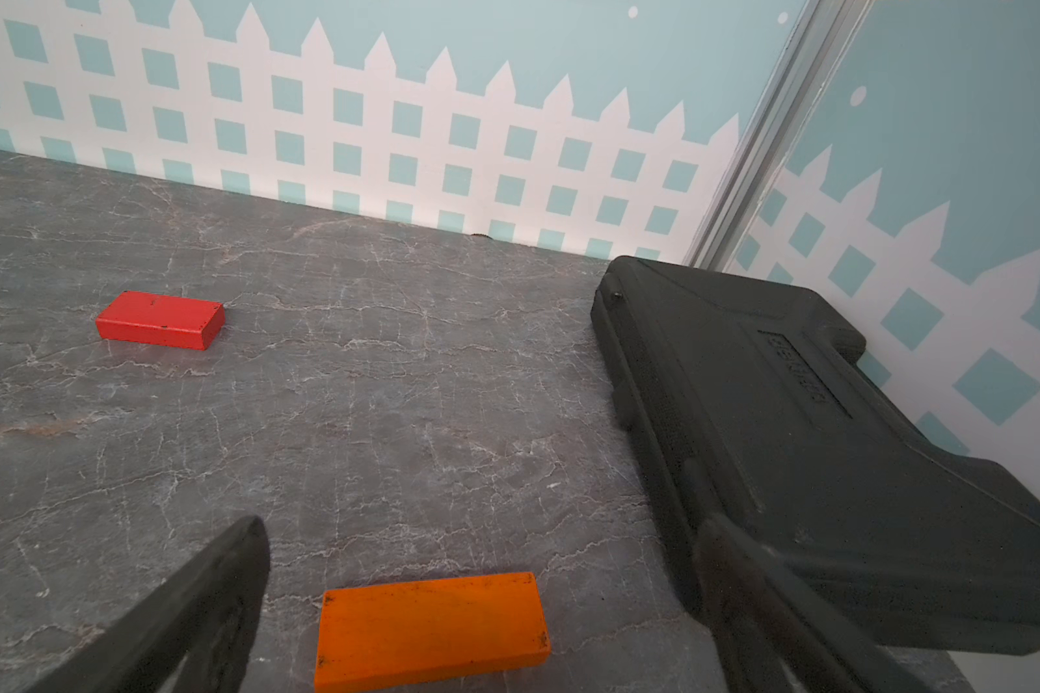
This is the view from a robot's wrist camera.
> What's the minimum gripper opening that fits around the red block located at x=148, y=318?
about 0.032 metres
